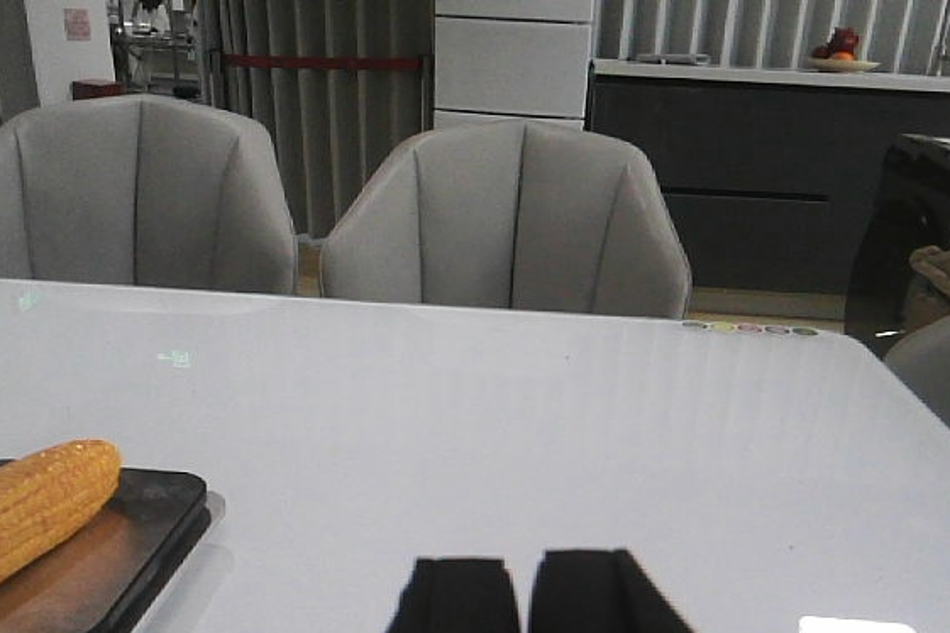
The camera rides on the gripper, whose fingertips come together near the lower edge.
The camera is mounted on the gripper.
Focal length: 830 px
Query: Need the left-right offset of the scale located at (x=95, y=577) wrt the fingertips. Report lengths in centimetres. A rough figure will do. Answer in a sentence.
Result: The lateral move that lines the hand up with the scale located at (x=95, y=577) is 18 centimetres to the left.
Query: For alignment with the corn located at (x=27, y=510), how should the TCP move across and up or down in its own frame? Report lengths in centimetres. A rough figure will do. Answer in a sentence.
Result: The alignment correction needed for the corn located at (x=27, y=510) in the gripper's frame is 21 centimetres to the left and 11 centimetres down.
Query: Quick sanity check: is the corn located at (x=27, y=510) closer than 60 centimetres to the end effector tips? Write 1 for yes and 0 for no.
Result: 1
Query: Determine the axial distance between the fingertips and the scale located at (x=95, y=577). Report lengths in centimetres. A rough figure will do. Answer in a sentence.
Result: The forward distance from the fingertips along the tool axis to the scale located at (x=95, y=577) is 22 centimetres.
